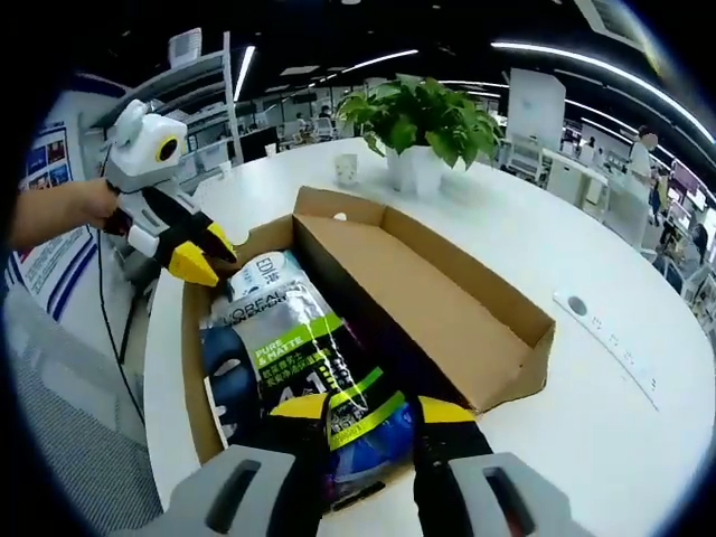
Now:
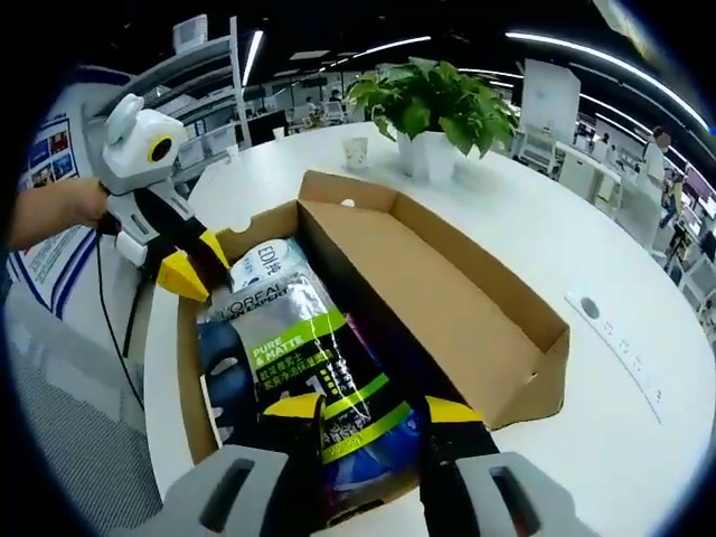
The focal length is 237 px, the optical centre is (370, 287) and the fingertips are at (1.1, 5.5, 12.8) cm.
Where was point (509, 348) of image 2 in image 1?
[497, 345]
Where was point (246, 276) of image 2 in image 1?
[246, 286]
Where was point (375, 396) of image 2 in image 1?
[371, 388]
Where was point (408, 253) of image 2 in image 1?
[399, 262]
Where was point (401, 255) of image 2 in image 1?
[391, 264]
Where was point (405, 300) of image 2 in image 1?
[396, 302]
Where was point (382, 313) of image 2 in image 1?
[376, 315]
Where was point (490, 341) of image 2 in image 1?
[478, 338]
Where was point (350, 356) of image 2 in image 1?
[348, 354]
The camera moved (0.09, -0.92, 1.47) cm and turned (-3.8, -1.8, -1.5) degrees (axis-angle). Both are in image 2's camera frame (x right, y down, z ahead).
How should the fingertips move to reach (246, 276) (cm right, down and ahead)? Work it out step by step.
Match in image 1: (246, 286)
Lens distortion: small
Corrected for the turn = (246, 286) rotated by (3.8, 1.8, 1.5) degrees = (255, 267)
Disparity in x = 255 − 246 = 9 px, too small to triangulate
Depth by eye ≈ 21.0 cm
Right of the camera ≈ -12.2 cm
Down from the camera ≈ -1.1 cm
Offset = (right, down, depth) − fingertips = (-12.2, -1.1, 21.0) − (1.1, 5.5, 12.8) = (-13.3, -6.6, 8.2) cm
Is that point where the fingertips would close? no
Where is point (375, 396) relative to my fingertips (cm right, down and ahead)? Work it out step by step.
Match in image 1: (371, 388)
Lens distortion: small
Corrected for the turn = (371, 388) rotated by (3.8, 1.8, 1.5) degrees = (376, 370)
Disparity in y = 370 − 396 = -26 px
Pixels from centre = 370 − 287 = 83 px
Depth = (focal length × move down − pixels from centre × move ahead) / disparity = (237 × (-0.92) − 83 × 1.47) / (-26) = (-218.04 − 122.01) / (-26) = -340.05 / (-26) = 13.1 cm
Right of the camera ≈ 0.3 cm
Down from the camera ≈ 6.5 cm
Offset = (right, down, depth) − fingertips = (0.3, 6.5, 13.1) − (1.1, 5.5, 12.8) = (-0.8, 1.0, 0.3) cm
Is that point where the fingertips would close? yes
